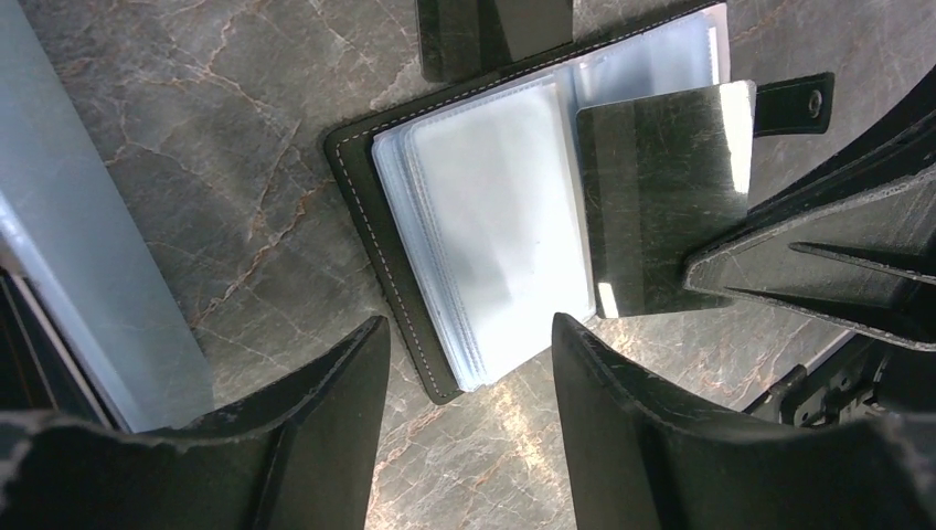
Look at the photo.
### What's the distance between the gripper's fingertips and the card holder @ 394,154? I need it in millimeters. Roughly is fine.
56 mm

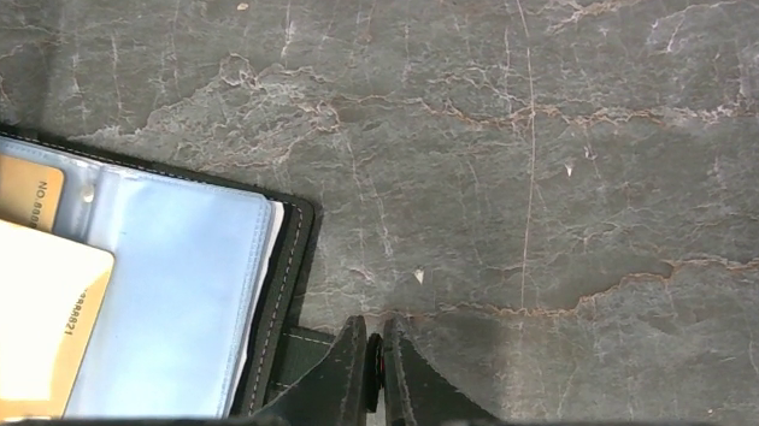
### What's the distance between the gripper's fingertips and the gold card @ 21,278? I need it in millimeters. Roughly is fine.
116 mm

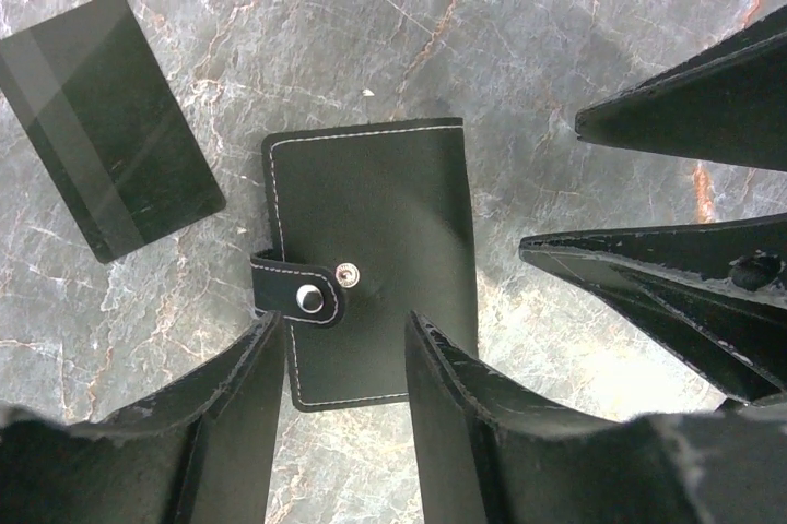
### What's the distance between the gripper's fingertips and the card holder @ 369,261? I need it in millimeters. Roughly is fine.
32 mm

